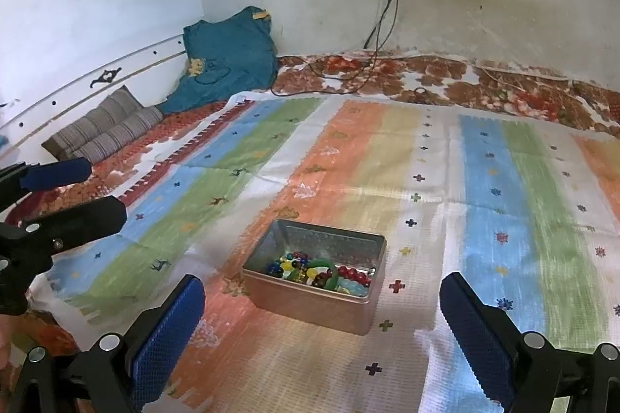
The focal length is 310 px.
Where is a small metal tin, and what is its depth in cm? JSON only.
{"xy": [356, 249], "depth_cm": 35.8}
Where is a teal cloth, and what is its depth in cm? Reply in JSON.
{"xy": [235, 49], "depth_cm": 108.0}
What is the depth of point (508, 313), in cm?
29.3
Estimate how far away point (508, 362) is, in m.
0.062
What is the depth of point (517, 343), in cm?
6.7
